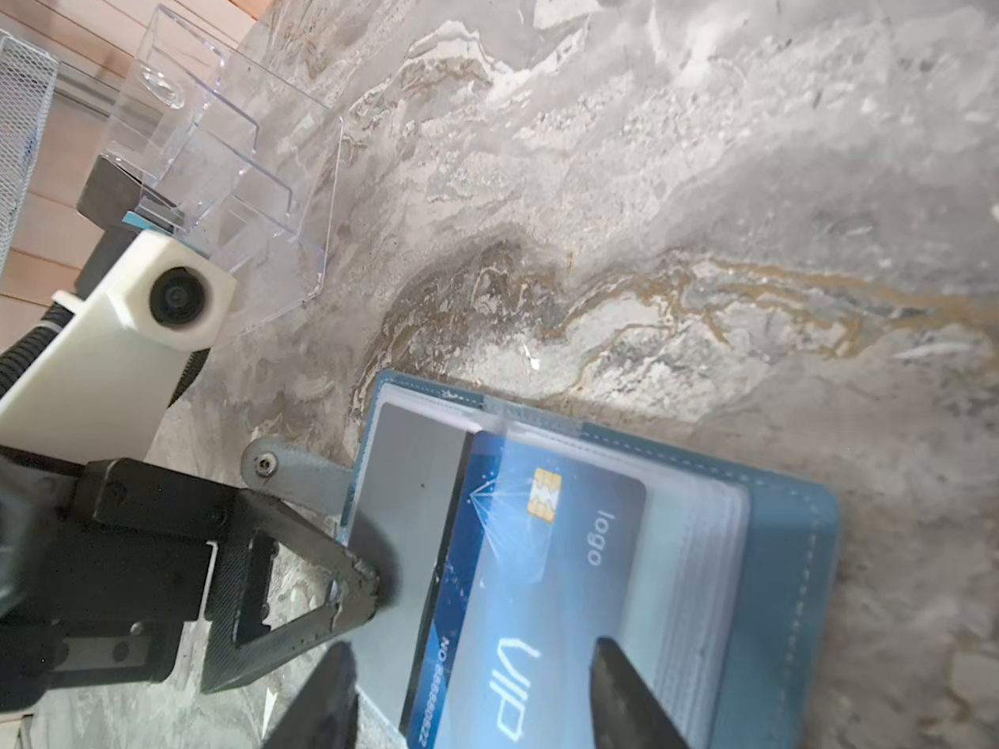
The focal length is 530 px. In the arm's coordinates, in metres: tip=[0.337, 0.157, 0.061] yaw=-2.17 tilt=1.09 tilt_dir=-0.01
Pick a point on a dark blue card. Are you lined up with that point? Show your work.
Dark blue card: pixel (528, 599)
Going straight down, the gripper lands at: (581, 648)
Gap right in the picture ~ -0.014 m
Gap up in the picture ~ 0.010 m
Picture right, in the arm's axes = (cos(yaw), sin(yaw)) = (cos(-2.17), sin(-2.17)) = (-0.564, -0.826)
Picture up, in the arm's axes = (-sin(yaw), cos(yaw)) = (0.826, -0.564)
Move = gap right * picture right + gap up * picture up = -0.014 * (-0.564, -0.826) + 0.010 * (0.826, -0.564) = (0.016, 0.006) m
Target = tip + move = (0.337, 0.157) + (0.016, 0.006) = (0.353, 0.163) m
Distance to move = sqrt(0.016**2 + 0.006**2) = 0.017 m
Lined up (within 0.02 m)? 0.017 < 0.02, so yes
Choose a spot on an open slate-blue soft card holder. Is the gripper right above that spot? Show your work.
Open slate-blue soft card holder: pixel (781, 558)
Going straight down, the gripper lands at: (581, 648)
Gap right in the picture ~ 0.042 m
Gap up in the picture ~ 0.017 m
Picture right, in the arm's axes = (cos(yaw), sin(yaw)) = (cos(-2.17), sin(-2.17)) = (-0.564, -0.826)
Picture up, in the arm's axes = (-sin(yaw), cos(yaw)) = (0.826, -0.564)
Move = gap right * picture right + gap up * picture up = 0.042 * (-0.564, -0.826) + 0.017 * (0.826, -0.564) = (-0.010, -0.044) m
Target = tip + move = (0.337, 0.157) + (-0.010, -0.044) = (0.327, 0.113) m
Distance to move = sqrt((-0.010)**2 + (-0.044)**2) = 0.045 m
Lined up (within 0.02 m)? 0.045 >= 0.02, so no
